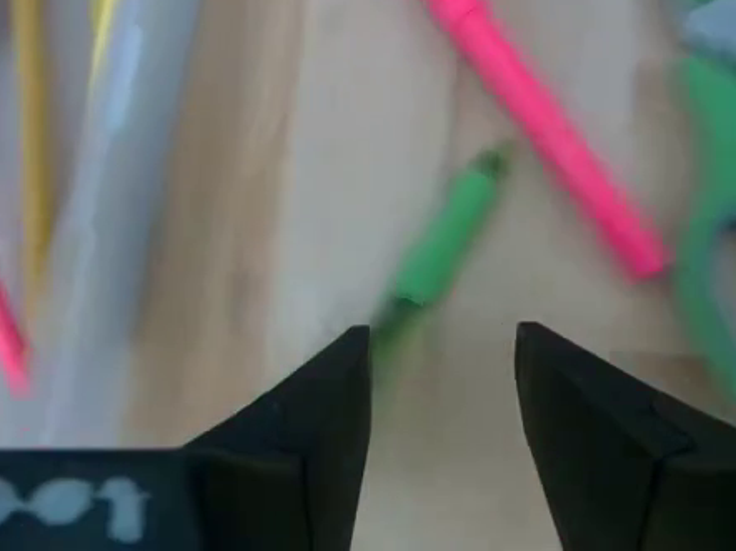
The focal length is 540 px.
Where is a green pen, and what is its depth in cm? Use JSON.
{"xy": [427, 273], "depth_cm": 13.0}
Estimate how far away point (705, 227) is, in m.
0.118
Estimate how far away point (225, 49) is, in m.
0.155
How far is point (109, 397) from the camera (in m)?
0.146
